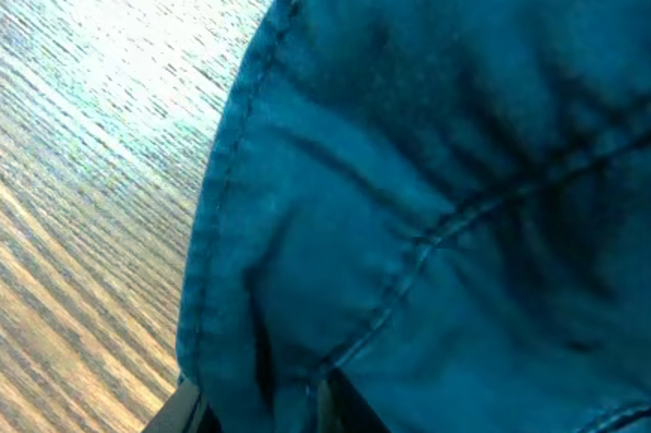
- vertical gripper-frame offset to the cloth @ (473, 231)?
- up 11 mm
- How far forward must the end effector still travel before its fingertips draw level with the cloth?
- 48 mm
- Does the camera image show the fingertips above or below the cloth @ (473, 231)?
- below
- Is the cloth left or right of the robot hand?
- right
